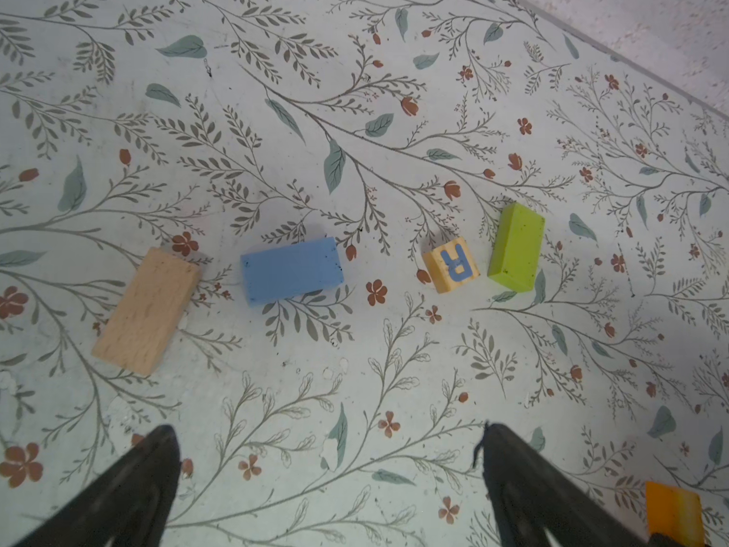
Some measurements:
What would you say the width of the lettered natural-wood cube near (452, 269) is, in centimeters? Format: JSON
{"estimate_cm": 3.4}
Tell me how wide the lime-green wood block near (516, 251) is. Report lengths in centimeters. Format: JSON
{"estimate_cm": 3.5}
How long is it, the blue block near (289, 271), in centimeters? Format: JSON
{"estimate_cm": 5.9}
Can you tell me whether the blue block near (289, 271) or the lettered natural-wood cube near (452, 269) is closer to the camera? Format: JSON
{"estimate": "blue block"}
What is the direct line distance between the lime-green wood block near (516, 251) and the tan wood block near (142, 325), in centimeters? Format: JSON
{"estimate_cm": 25.5}
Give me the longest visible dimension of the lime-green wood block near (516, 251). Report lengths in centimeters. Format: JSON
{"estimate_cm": 6.3}
